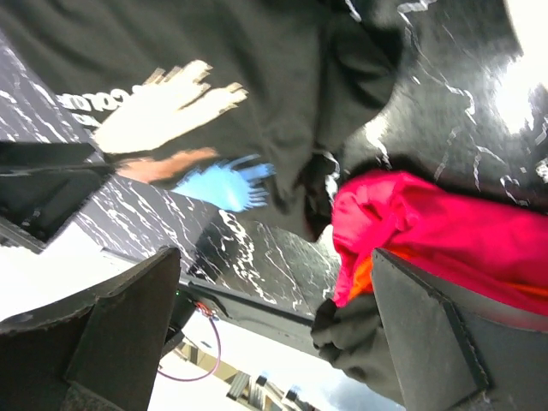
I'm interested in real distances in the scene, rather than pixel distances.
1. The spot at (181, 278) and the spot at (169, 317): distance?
My estimate is 558mm.
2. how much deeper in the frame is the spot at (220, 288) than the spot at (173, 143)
About 337mm further away.
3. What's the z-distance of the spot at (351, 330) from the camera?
I'd say 231mm.
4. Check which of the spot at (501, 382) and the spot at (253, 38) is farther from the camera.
That would be the spot at (253, 38).
